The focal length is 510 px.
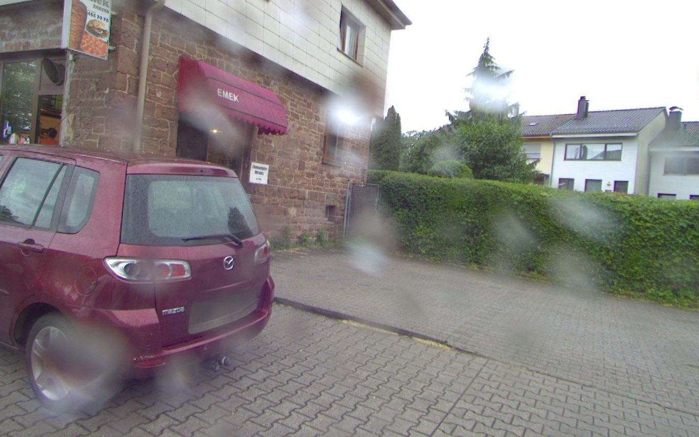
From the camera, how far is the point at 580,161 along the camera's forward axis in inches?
1578

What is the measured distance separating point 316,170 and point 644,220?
292 inches

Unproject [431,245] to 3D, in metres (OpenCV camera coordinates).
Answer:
(2.05, 0.65, 12.94)

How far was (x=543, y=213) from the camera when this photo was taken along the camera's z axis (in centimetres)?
1182

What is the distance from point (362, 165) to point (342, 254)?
408 cm

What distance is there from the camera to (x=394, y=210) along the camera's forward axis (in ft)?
44.0

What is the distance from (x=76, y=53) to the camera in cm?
697

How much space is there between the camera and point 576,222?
1158 cm

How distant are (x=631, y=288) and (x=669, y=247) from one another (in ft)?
3.57

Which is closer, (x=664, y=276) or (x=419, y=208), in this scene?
(x=664, y=276)

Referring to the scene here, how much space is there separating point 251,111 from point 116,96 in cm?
238

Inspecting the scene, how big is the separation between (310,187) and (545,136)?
110ft

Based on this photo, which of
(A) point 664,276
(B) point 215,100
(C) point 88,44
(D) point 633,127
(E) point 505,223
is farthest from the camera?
(D) point 633,127

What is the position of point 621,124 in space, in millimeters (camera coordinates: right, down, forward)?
(20652, -6915, 39498)

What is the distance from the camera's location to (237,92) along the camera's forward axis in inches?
339

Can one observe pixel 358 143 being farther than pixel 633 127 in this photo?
No

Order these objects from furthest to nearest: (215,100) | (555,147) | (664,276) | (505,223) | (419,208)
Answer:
(555,147), (419,208), (505,223), (664,276), (215,100)

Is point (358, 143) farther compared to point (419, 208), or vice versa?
point (358, 143)

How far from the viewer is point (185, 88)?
819cm

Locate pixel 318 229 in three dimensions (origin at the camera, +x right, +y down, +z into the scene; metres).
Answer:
(-0.81, 0.26, 12.97)

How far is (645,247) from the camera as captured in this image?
36.3 ft

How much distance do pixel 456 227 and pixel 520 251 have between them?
1.56m

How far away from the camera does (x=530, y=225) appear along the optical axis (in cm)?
1196
